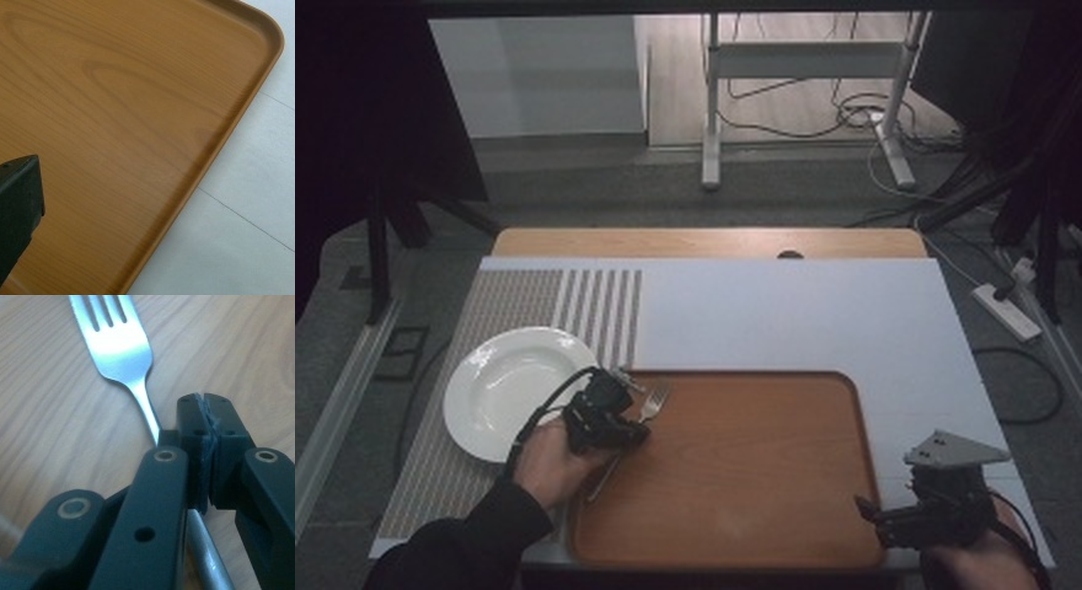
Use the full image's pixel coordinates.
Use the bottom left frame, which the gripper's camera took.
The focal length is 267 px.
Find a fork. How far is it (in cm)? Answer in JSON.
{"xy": [119, 350], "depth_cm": 10.7}
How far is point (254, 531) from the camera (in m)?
0.078
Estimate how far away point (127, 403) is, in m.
0.106
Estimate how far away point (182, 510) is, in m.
0.060
